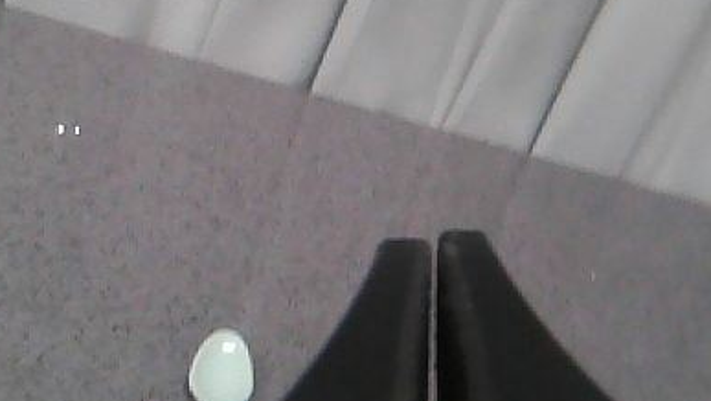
> Determine the vertical component, in the gripper camera image, of the spoon at x=221, y=366's offset from the gripper's pointing line. [centimeters]
24.6 cm down
> How far does the hand have to reach forward to get level with the spoon at x=221, y=366 in centimeters?
roughly 28.5 cm
> Checking alignment with the spoon at x=221, y=366: does the arm go left or right?
left
